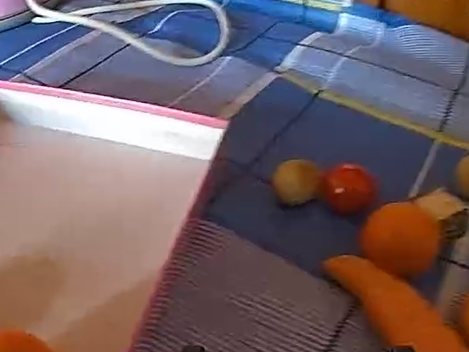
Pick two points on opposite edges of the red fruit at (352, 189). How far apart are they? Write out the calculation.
True size ≈ 3.2 cm
Edge pixels: (321, 189), (378, 189)
Apparent size = 378 − 321 = 57 px
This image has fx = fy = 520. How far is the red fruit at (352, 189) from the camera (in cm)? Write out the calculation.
Distance = focal length × true size / apparent size = 520 × 3.2 / 57 = 29.2 cm
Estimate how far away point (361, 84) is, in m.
0.391
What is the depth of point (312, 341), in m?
0.230
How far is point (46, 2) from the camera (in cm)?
44.5
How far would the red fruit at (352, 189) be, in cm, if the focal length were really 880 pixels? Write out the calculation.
Distance = focal length × true size / apparent size = 880 × 3.2 / 57 = 49.4 cm
